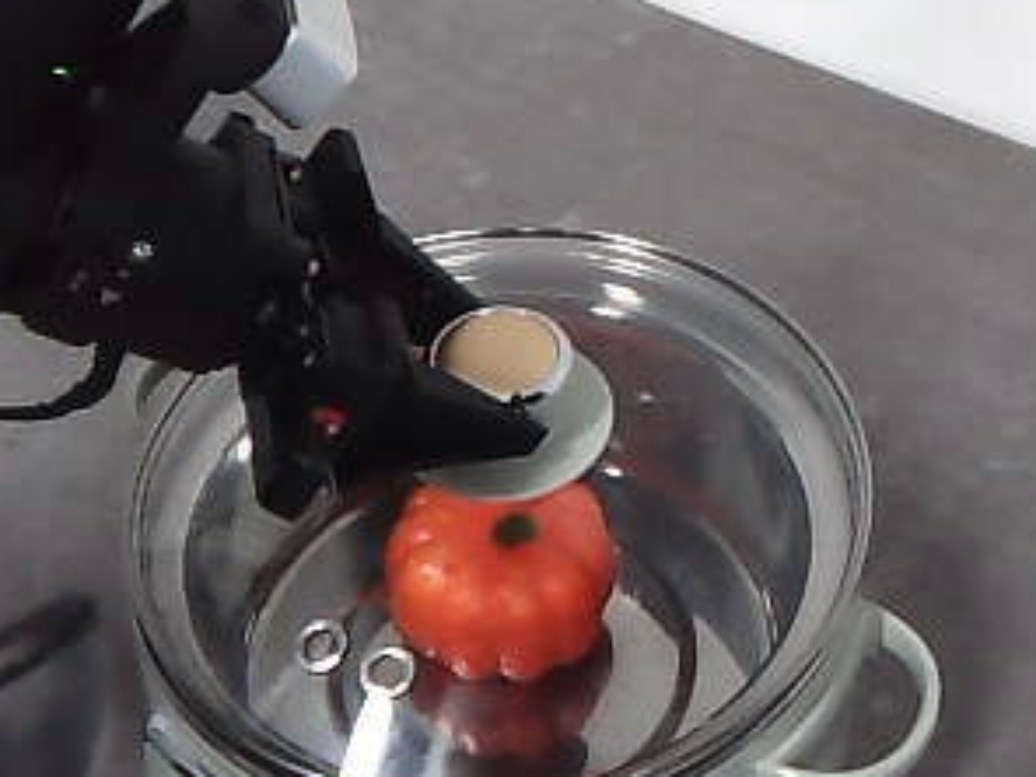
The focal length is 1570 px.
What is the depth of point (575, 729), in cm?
57.4
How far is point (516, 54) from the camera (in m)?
0.942
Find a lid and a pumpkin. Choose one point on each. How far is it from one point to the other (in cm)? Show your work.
Lid: pixel (733, 470), depth ≈ 59.0 cm
Pumpkin: pixel (502, 586), depth ≈ 53.8 cm
Offset across the image ≈ 8.8 cm
Depth offset = 59.0 - 53.8 = 5.2 cm
Total distance = √(offset across the image² + depth offset²) = √(8.8² + 5.2²) = 10.2 cm
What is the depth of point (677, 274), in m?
0.586
